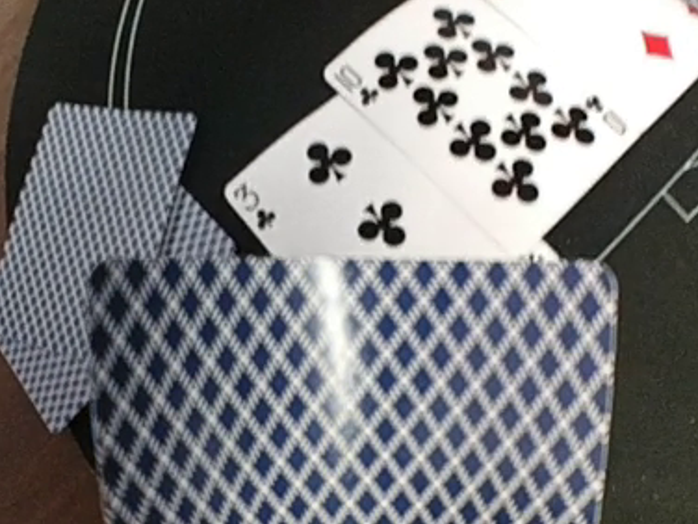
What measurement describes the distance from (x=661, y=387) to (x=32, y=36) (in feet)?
0.85

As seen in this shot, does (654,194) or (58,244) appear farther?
(58,244)

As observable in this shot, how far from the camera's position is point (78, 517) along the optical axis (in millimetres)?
177

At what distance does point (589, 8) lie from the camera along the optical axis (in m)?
0.19

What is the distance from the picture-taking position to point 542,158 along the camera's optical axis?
0.585ft

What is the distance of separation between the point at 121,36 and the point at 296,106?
0.08 meters

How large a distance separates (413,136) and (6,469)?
174 mm

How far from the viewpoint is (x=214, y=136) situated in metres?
0.20

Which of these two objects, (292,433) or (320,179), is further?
(320,179)

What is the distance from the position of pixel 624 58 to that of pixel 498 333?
0.533 feet

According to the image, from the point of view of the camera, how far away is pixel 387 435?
0.06 meters

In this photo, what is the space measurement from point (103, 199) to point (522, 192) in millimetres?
134

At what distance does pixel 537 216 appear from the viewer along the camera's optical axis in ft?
0.57

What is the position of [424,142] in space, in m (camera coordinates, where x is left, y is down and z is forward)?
(-0.023, -0.036, 0.184)

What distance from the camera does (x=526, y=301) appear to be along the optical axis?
0.193ft

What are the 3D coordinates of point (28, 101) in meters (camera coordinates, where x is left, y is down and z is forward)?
(0.123, -0.061, 0.213)

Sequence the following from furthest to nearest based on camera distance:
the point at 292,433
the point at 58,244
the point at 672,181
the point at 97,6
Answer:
the point at 97,6, the point at 58,244, the point at 672,181, the point at 292,433

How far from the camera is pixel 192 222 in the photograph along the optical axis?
190mm

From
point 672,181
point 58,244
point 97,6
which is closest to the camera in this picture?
point 672,181

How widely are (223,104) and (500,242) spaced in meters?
0.10

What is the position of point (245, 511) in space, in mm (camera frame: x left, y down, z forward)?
(10, 25, 59)

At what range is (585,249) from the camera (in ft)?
0.57
